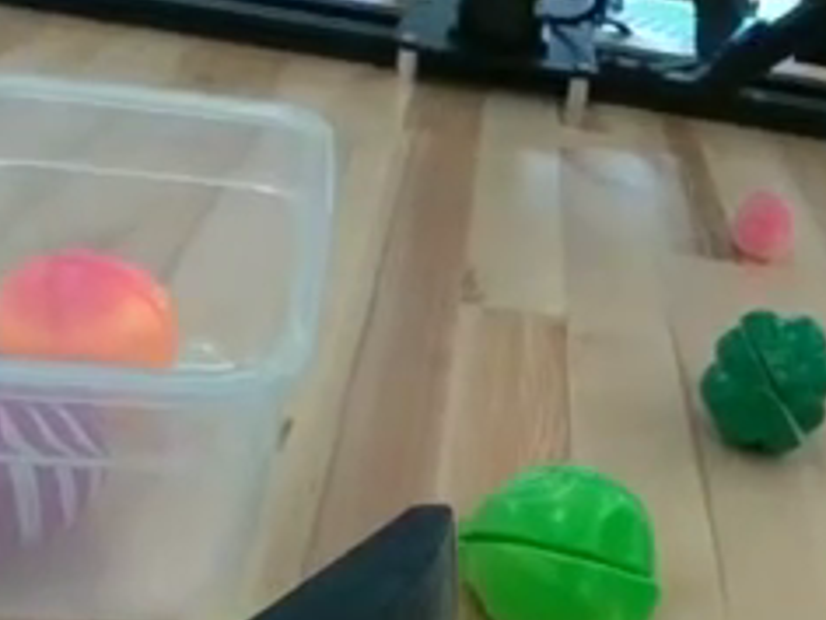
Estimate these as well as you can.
In this image, the depth of the dark green toy pepper at pixel (771,376) is roughly 38.8 centimeters.
The true width of the dark green toy pepper at pixel (771,376) is 4.2 centimeters.
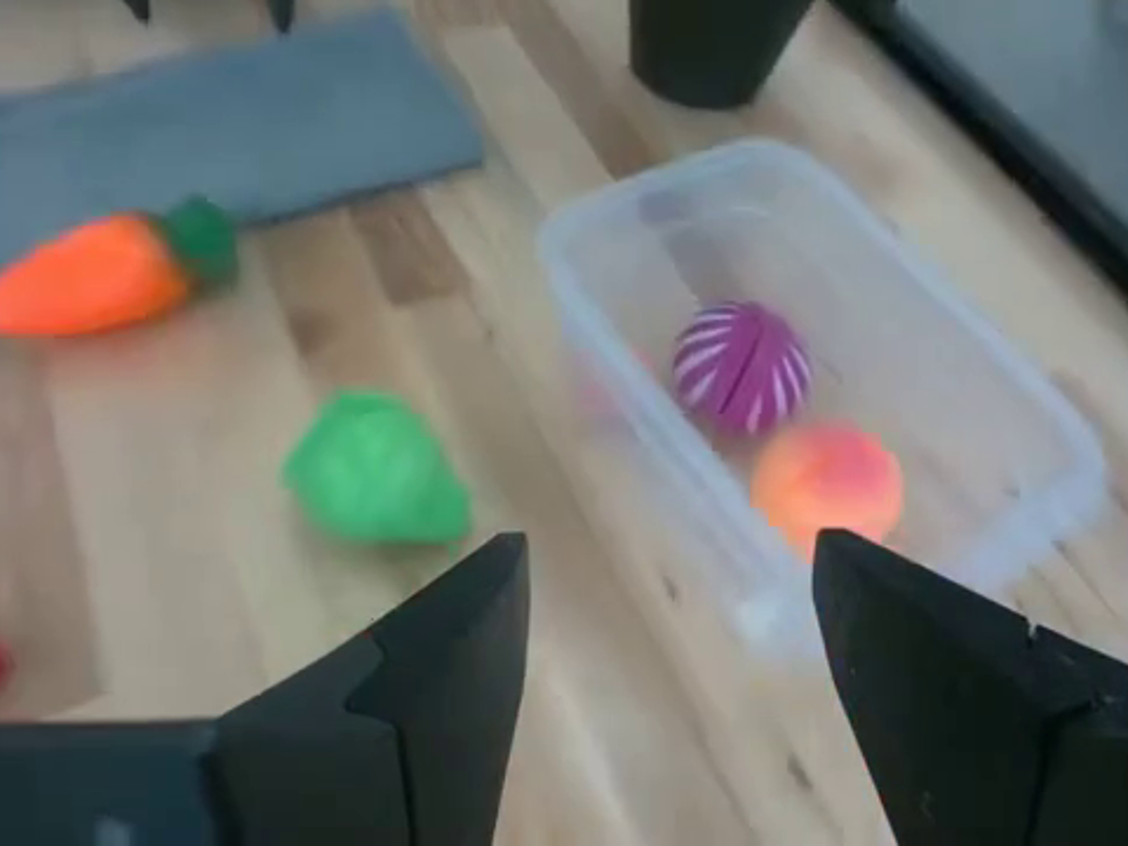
In this image, the depth of the purple striped toy is roughly 29.4 centimeters.
The true width of the purple striped toy is 5.3 centimeters.
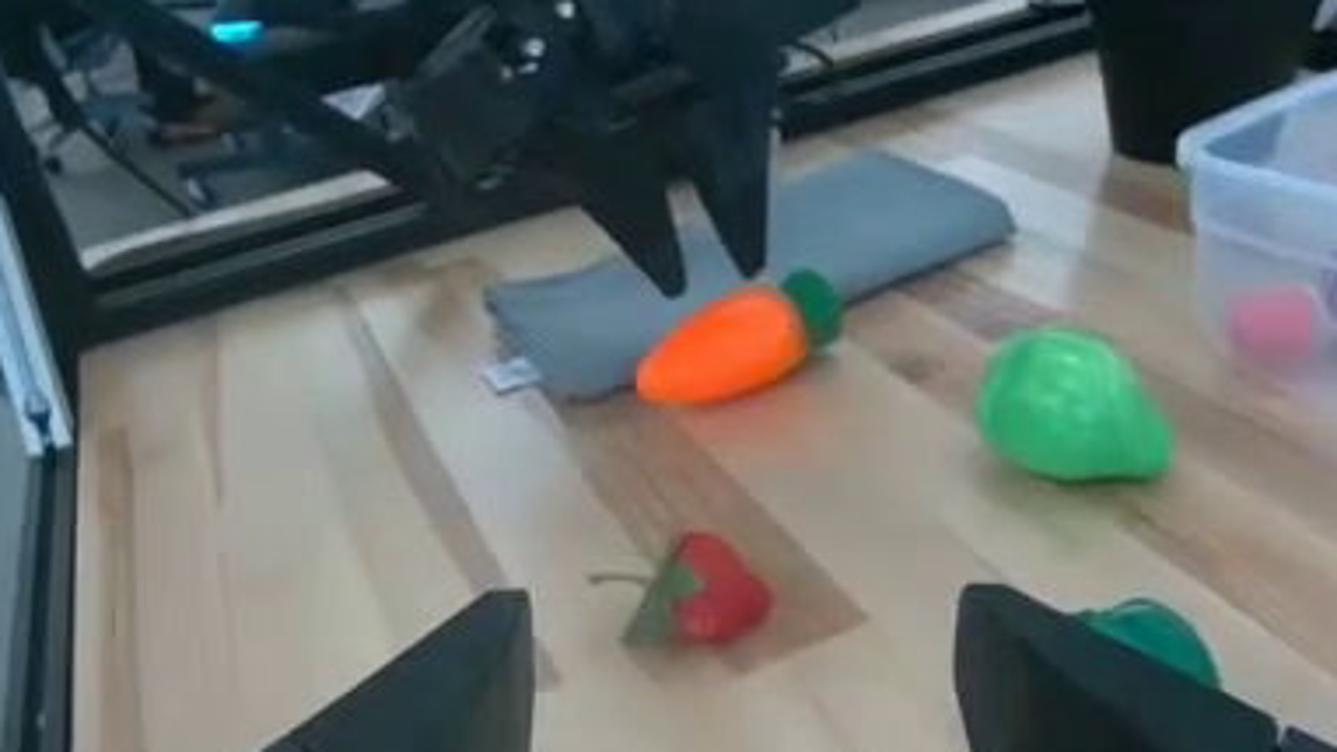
In this image, the depth of the black plant pot is roughly 55.1 centimeters.
The true width of the strawberry at pixel (701,606) is 3.6 centimeters.
